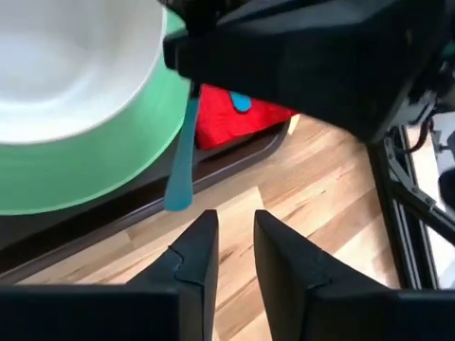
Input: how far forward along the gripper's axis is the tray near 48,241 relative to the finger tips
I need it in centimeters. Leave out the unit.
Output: 9.2
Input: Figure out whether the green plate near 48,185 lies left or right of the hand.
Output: left
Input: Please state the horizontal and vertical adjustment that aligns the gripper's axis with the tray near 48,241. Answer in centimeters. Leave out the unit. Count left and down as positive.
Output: +12.7, +6.5
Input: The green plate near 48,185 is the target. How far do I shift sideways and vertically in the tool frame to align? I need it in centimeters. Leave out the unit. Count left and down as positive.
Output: +12.0, +2.2
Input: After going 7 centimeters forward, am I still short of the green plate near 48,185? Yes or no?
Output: yes
